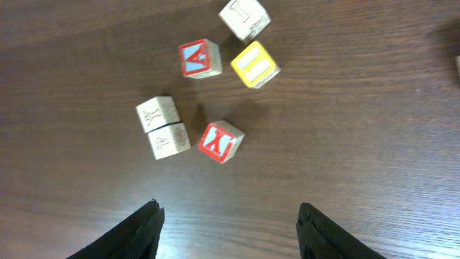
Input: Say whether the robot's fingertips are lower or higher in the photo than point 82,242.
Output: higher
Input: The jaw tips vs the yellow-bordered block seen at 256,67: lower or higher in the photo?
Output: lower
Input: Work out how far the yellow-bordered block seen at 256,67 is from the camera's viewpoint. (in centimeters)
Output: 20.3
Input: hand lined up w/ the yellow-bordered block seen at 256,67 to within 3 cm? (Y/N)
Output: N
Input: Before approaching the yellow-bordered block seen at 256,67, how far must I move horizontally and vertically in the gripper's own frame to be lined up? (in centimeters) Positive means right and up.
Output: 2.4, 3.5
